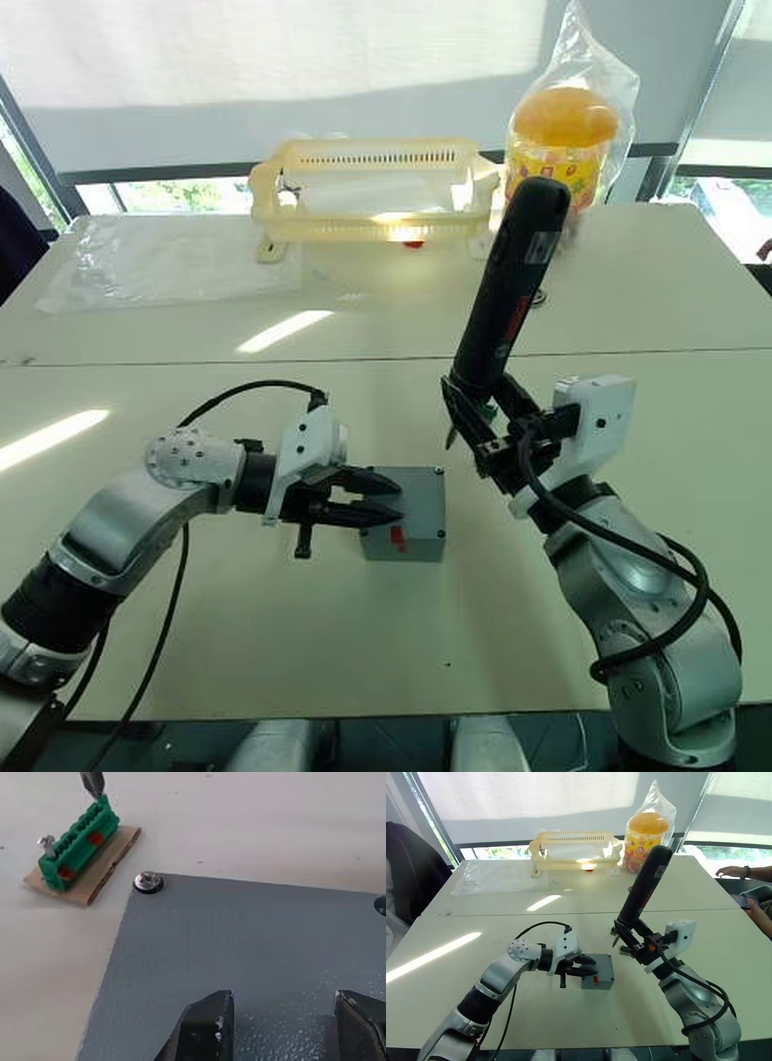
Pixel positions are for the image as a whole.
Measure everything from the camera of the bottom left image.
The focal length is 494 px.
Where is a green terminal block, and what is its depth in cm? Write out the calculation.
Location: (82, 848)
Edge pixels: (67, 832), (94, 857)
Size in pixels = √((94 - 67)² + (857 - 832)²) = 37 px
True size ≈ 1.5 cm
Distance from the camera = focal length × true size / size in pixels = 494 × 1.5 / 37 = 20.0 cm
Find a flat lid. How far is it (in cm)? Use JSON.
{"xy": [263, 938], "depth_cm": 11.9}
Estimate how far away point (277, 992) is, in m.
0.107
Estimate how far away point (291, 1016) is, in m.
0.103
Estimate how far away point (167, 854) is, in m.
0.218
